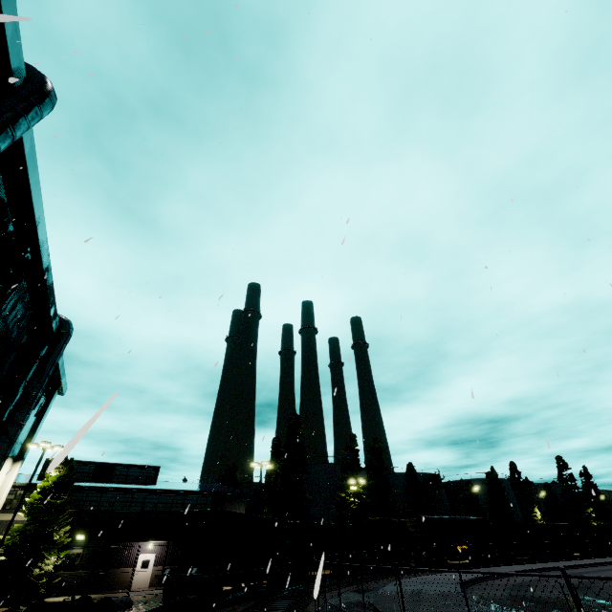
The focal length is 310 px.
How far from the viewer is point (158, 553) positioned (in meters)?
30.4

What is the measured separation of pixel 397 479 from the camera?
195ft

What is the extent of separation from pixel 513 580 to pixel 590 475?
7832cm

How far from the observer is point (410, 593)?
19.0 meters

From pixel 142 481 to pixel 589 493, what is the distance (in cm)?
10188

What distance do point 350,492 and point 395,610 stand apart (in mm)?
31912

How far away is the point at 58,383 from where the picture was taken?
28.3 metres

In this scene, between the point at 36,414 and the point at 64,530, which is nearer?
the point at 64,530

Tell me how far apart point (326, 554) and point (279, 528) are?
26.9 feet

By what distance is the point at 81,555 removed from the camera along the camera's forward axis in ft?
87.3

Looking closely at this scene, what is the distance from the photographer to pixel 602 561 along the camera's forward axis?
38219 millimetres

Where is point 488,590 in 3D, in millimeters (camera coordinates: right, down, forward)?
(12688, 19814, 21312)

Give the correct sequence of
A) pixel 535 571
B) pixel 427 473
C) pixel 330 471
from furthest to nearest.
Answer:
pixel 427 473, pixel 330 471, pixel 535 571

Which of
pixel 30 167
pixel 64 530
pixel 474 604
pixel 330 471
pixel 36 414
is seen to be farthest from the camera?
pixel 330 471

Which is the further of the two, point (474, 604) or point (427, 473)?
point (427, 473)

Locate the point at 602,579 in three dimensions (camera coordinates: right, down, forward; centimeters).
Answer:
(365, 335, 376)

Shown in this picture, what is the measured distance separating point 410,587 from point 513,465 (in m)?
76.0

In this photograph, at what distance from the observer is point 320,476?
49.0 meters

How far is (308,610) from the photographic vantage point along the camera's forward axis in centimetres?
1552

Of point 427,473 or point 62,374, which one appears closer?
point 62,374

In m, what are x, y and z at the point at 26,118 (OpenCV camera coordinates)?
(-9.03, -6.07, 9.88)

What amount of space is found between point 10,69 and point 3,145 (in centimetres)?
313

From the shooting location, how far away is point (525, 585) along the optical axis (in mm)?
23031
